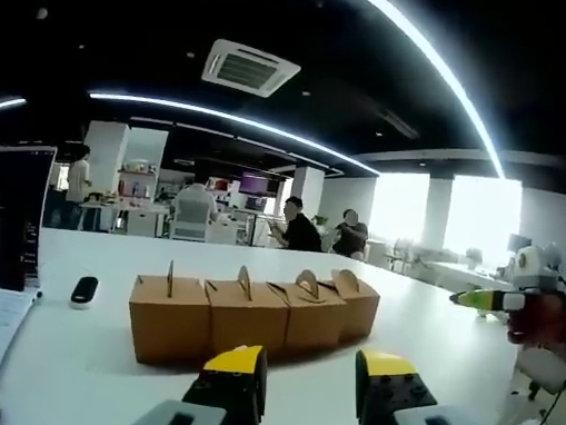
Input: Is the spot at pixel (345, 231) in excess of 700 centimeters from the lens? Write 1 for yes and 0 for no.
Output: 0
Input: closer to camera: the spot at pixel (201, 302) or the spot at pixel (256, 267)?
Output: the spot at pixel (201, 302)
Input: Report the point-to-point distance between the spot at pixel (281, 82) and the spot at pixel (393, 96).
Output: 146 centimeters
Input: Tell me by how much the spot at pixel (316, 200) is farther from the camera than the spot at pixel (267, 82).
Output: 339 centimeters
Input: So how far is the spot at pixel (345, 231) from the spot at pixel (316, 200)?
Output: 221 centimeters
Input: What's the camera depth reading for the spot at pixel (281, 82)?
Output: 244 centimeters
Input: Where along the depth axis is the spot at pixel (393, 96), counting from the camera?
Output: 259 centimeters
